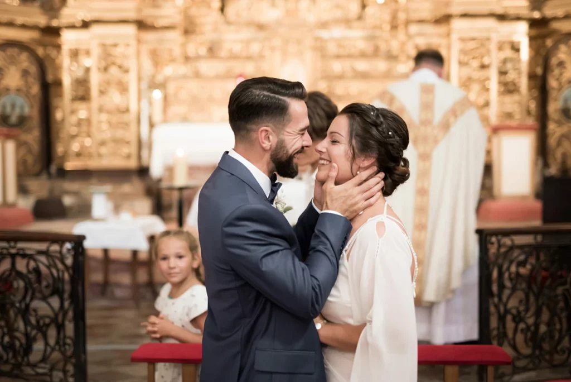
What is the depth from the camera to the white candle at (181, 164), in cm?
564.8
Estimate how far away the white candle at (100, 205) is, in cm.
703.5
